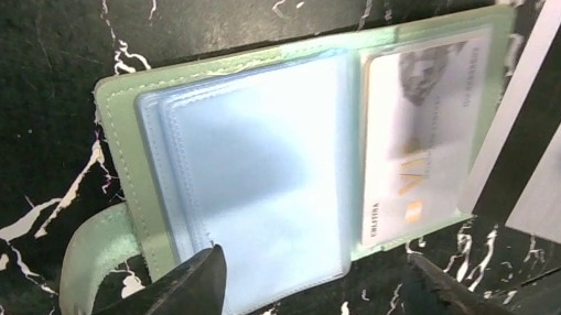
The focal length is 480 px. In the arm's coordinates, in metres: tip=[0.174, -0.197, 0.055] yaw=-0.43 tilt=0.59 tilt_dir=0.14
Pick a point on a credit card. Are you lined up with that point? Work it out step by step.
Credit card: pixel (424, 80)
Spot straight below the gripper: (265, 205)
Gap right in the picture ≈ 0.067 m
Gap up in the picture ≈ 0.035 m
Picture right, in the arm's axes = (cos(yaw), sin(yaw)) = (cos(-0.43), sin(-0.43)) = (0.909, -0.417)
Picture up, in the arm's axes = (-sin(yaw), cos(yaw)) = (0.417, 0.909)
Move = gap right × picture right + gap up × picture up = 0.067 × (0.909, -0.417) + 0.035 × (0.417, 0.909) = (0.075, 0.004) m
Goal = tip + move = (0.174, -0.197) + (0.075, 0.004) = (0.249, -0.193) m
Length of the move = √(0.075² + 0.004²) = 0.075 m
Lined up (within 0.02 m)? 0.075 ≥ 0.02, so no
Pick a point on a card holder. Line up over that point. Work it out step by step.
Card holder: pixel (262, 109)
Spot straight below the gripper: (265, 205)
Gap right in the picture ≈ 0.003 m
Gap up in the picture ≈ 0.035 m
Picture right, in the arm's axes = (cos(yaw), sin(yaw)) = (cos(-0.43), sin(-0.43)) = (0.909, -0.417)
Picture up, in the arm's axes = (-sin(yaw), cos(yaw)) = (0.417, 0.909)
Move = gap right × picture right + gap up × picture up = 0.003 × (0.909, -0.417) + 0.035 × (0.417, 0.909) = (0.017, 0.031) m
Goal = tip + move = (0.174, -0.197) + (0.017, 0.031) = (0.191, -0.166) m
Length of the move = √(0.017² + 0.031²) = 0.035 m
Lined up before moving (within 0.02 m)? 0.035 ≥ 0.02, so no
